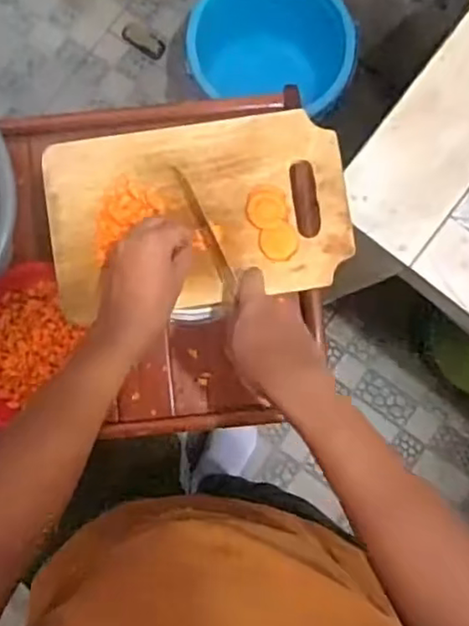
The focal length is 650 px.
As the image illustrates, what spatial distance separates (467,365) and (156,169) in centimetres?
104.6

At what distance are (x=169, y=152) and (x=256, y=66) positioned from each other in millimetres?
699

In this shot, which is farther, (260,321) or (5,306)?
(5,306)

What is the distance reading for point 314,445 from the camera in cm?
47.5

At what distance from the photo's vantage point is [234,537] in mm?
461

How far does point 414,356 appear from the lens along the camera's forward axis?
4.808 ft

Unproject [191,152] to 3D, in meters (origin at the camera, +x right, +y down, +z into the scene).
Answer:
(-0.043, -0.160, 0.638)

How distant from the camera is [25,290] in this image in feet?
2.608

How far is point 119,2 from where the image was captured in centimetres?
146.0

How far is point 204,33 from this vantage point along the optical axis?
1206 millimetres

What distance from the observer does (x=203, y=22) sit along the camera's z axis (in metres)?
1.195

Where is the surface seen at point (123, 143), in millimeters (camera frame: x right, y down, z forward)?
(-110, -167, 632)

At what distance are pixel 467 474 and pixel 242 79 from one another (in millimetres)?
990

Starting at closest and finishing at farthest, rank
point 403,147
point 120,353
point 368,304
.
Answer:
point 120,353
point 403,147
point 368,304

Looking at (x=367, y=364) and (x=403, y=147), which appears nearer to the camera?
(x=403, y=147)

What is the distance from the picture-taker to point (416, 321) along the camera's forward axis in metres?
1.472

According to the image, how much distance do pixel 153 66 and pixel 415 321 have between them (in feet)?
2.725

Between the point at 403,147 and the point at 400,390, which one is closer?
the point at 403,147

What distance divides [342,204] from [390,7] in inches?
30.63

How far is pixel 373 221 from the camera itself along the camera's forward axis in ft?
2.564

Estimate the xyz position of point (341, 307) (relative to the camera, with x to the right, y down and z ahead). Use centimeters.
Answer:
(23.9, -1.4, 145.2)

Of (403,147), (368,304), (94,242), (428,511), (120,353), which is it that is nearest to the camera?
(428,511)

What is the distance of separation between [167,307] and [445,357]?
3.472ft
